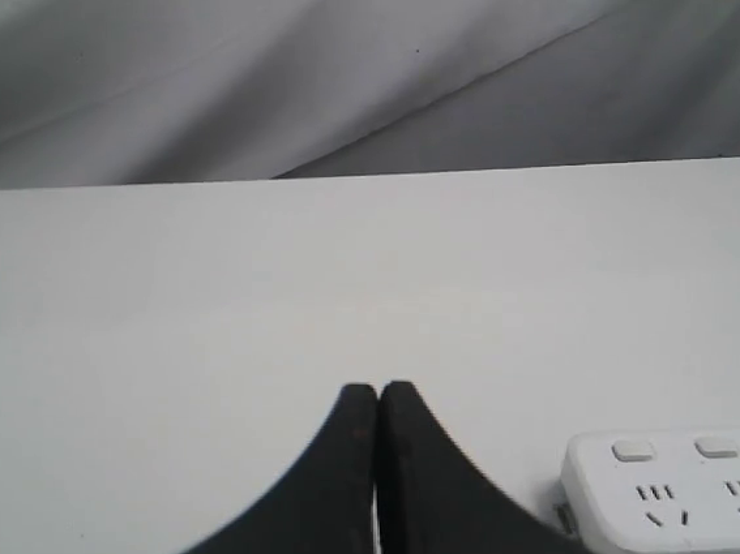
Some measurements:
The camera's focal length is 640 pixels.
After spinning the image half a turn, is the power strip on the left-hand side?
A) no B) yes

B

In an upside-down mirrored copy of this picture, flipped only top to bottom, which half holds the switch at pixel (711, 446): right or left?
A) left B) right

B

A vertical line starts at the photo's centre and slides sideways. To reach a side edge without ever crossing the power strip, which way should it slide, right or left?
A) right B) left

B

